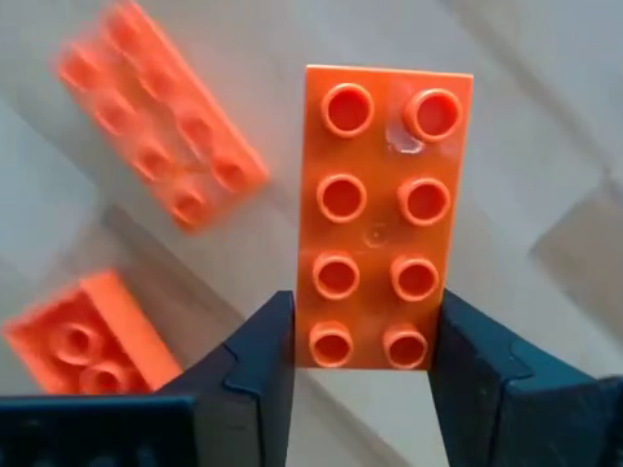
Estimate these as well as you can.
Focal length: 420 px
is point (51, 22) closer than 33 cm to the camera Yes.
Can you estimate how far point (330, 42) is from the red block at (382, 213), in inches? The distance is about 3.1 in.
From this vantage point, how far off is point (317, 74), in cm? The depth is 8.2 cm.
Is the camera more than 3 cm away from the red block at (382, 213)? Yes.
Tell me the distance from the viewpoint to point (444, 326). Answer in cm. Point (444, 326) sits about 8.4 cm away.
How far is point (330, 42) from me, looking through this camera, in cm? 13.6 cm or so.
